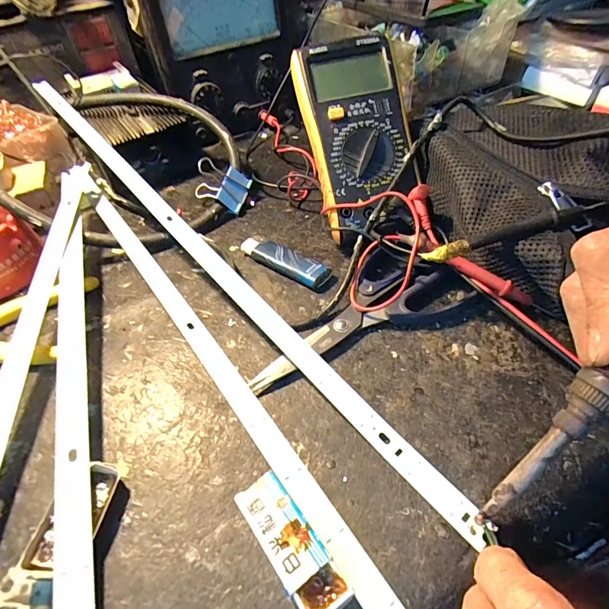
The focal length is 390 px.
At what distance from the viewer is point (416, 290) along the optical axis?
0.916ft

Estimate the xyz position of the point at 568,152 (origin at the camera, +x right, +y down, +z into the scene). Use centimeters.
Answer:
(18.3, -10.5, 26.8)

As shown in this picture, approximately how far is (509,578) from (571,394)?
8.0 centimetres

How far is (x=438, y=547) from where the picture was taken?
179 mm

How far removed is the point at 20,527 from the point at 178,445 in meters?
0.081

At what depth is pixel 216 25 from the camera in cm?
44.2

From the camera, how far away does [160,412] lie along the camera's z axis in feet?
0.761

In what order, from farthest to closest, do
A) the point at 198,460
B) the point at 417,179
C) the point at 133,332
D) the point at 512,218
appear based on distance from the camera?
the point at 417,179, the point at 133,332, the point at 512,218, the point at 198,460

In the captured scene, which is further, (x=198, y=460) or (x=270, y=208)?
(x=270, y=208)

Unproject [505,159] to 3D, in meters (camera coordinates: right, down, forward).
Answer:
(0.151, -0.109, 0.291)

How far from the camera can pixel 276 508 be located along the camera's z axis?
17.6cm

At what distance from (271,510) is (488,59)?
45.8cm

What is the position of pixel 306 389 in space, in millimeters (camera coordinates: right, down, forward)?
(1, 53, 241)

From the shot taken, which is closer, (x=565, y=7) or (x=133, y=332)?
(x=133, y=332)

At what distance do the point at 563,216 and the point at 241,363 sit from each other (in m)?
0.223

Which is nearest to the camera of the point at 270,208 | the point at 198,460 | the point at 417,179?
the point at 198,460

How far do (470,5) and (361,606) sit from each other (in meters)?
0.519

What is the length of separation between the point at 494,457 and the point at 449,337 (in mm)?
81

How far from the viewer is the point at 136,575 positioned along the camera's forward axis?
0.176 m

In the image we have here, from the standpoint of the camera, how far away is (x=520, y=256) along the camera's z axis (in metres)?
0.243

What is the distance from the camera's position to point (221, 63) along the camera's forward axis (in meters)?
0.448

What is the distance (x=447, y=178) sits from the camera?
303 mm
